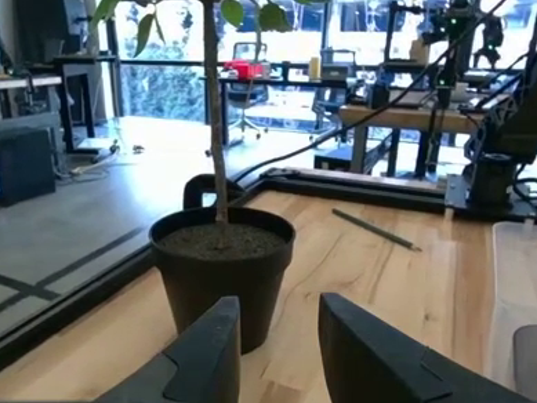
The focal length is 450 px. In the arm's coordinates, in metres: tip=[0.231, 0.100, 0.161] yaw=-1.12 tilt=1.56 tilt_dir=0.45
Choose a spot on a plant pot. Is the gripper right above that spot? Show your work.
Plant pot: pixel (221, 268)
Where the gripper would land: below the image
Error right in the image: about -0.020 m
Error up in the image: about 0.198 m
Image right, in the arm's axes = (cos(yaw), sin(yaw)) = (cos(-1.12), sin(-1.12)) = (0.436, -0.900)
Image up, in the arm's axes = (-sin(yaw), cos(yaw)) = (0.900, 0.436)
Move = error right * image right + error up * image up = -0.020 * (0.436, -0.900) + 0.198 * (0.900, 0.436) = (0.169, 0.104) m
Target = tip + move = (0.231, 0.100) + (0.169, 0.104) = (0.400, 0.204) m
Length of the move = sqrt(0.169^2 + 0.104^2) = 0.198 m
Lined up (within 0.02 m)? 0.198 >= 0.02, so no
